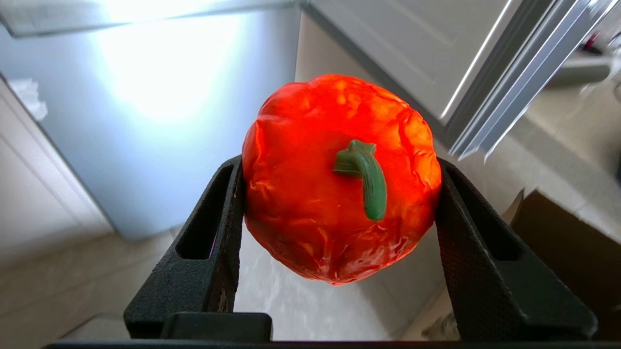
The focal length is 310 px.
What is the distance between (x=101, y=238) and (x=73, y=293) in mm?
189

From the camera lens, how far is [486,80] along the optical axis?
14.86 inches

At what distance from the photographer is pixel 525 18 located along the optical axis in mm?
320

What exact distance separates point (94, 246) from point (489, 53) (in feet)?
4.172

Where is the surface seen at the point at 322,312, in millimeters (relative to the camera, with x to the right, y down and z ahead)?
(36, 467, 1057)

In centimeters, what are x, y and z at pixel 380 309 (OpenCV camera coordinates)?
(24.0, 46.7, 108.7)

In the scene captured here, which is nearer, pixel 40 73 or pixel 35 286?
pixel 40 73

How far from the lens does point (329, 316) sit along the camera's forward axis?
1.052 metres

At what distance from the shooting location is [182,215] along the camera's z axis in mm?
1128

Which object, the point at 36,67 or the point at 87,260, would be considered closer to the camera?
the point at 36,67

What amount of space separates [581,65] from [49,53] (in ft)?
2.983

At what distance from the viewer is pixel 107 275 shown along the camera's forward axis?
3.411ft

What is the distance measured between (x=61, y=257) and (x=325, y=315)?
0.915 meters

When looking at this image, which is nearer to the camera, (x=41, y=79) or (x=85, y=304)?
(x=41, y=79)

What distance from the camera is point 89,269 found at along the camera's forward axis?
1.042 meters

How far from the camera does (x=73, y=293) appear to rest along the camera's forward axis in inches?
39.27

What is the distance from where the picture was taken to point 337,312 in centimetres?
106.3

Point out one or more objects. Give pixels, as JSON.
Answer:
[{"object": "orange-red fruit", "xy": [311, 193]}]
